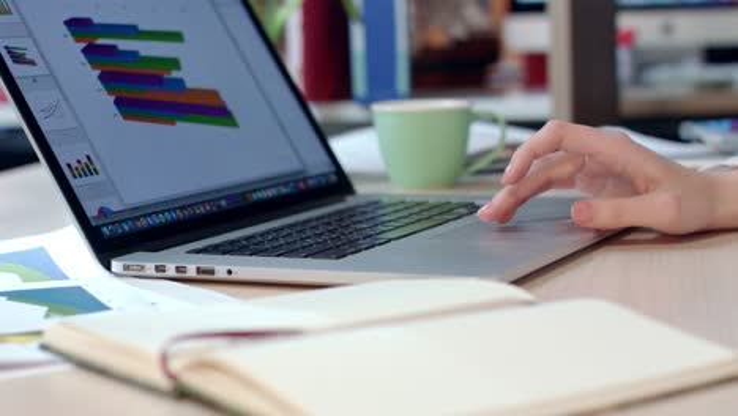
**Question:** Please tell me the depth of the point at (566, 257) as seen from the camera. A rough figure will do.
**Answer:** I'd say 1149 mm.

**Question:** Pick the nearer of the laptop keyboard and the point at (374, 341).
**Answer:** It's the point at (374, 341).

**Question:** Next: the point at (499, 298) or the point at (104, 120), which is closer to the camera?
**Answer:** The point at (499, 298) is the nearer one.

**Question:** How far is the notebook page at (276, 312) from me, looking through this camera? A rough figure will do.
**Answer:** Maybe 956 mm.

